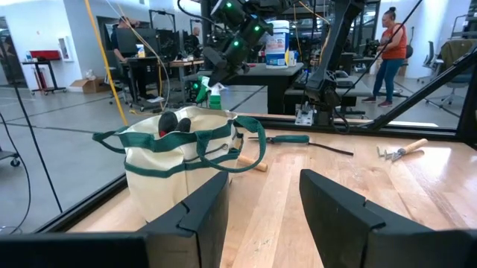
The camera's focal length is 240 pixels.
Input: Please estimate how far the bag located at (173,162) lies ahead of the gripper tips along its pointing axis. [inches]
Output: 8 inches.
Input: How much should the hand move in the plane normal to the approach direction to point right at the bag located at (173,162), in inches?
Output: 4 inches left, 3 inches down.
